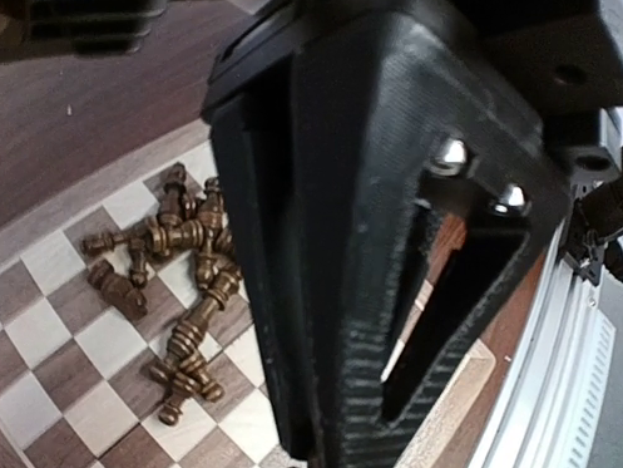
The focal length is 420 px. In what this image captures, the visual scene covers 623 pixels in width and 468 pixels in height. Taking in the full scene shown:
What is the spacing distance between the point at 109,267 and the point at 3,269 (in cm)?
7.0

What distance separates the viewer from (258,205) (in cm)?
8.3

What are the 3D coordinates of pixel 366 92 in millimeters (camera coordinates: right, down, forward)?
(7, -18, 52)

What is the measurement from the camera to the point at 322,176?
61 mm

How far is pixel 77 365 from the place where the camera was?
19.3 centimetres

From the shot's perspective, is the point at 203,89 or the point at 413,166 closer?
the point at 413,166

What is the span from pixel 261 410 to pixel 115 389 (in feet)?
0.262

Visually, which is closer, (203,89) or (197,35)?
(203,89)

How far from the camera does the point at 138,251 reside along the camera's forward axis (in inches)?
8.86

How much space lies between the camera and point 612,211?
0.412m

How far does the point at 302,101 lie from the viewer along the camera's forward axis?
2.52 inches

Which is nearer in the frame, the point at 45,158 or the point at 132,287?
the point at 132,287

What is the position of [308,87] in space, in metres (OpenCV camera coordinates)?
(-0.001, -0.023, 0.063)

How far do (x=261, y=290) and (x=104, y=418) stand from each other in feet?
0.529

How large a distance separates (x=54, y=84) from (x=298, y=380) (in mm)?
350

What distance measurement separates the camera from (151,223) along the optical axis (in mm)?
231

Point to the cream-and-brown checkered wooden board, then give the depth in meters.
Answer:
(112, 418), 0.186 meters

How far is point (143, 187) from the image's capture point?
0.854ft
